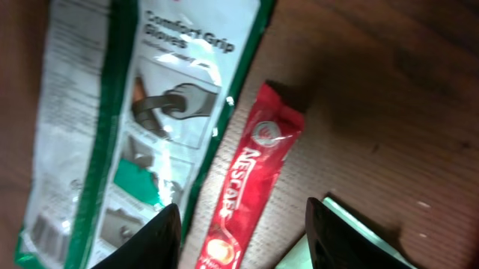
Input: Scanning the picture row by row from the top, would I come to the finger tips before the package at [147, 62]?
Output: No.
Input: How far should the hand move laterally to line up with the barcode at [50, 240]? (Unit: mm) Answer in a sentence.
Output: Compared with the fingertips, the barcode at [50, 240] sits off to the side by 150 millimeters to the left.
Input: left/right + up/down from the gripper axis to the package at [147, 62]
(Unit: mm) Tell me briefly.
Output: Go 51 millimeters to the left and 51 millimeters up.
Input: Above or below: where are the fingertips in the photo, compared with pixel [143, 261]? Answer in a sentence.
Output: The fingertips appear above pixel [143, 261] in the photo.
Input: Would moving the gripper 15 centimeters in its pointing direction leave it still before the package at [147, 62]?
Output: No.
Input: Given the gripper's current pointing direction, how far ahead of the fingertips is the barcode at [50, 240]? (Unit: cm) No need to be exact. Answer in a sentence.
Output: Only counting the approach direction, the barcode at [50, 240] is forward of the fingertip plane by 7 centimeters.
